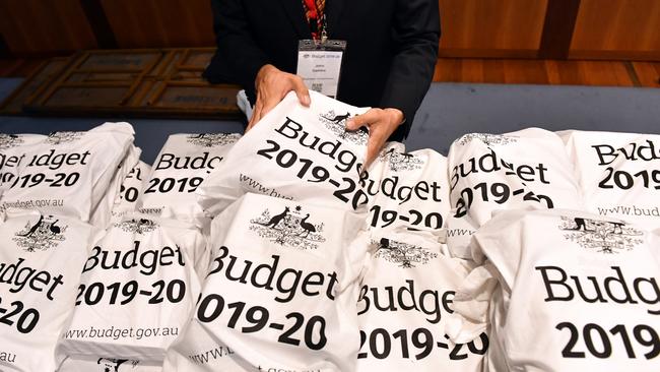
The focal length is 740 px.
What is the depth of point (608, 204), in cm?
138.6
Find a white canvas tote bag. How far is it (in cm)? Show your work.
Location: (294, 159)
Edges: (199, 187), (368, 136)
Span in pixels = sqrt((368 - 199)^2 + (187 - 136)^2) = 177 px
True span: about 32.3 cm
Distance = focal length * true span / span in pixels = 740 * 32.3 / 177 = 135.0 cm
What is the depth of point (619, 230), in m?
1.192
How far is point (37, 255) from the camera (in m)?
1.438
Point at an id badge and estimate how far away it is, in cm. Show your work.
Location: (321, 64)
Edges: (318, 41), (325, 95)
Span in pixels = sqrt((325 - 318)^2 + (95 - 41)^2) = 54 px
True span: about 11.3 cm
Distance = focal length * true span / span in pixels = 740 * 11.3 / 54 = 154.9 cm
